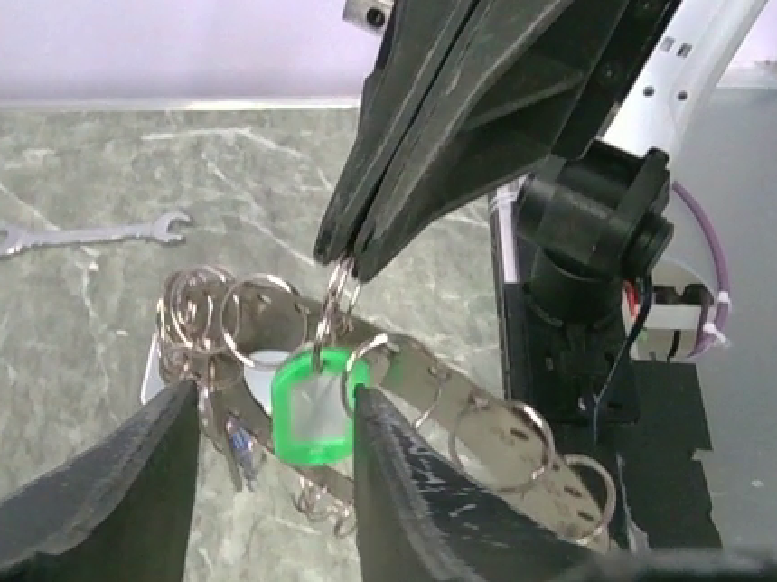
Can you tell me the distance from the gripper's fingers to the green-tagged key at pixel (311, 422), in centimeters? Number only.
2
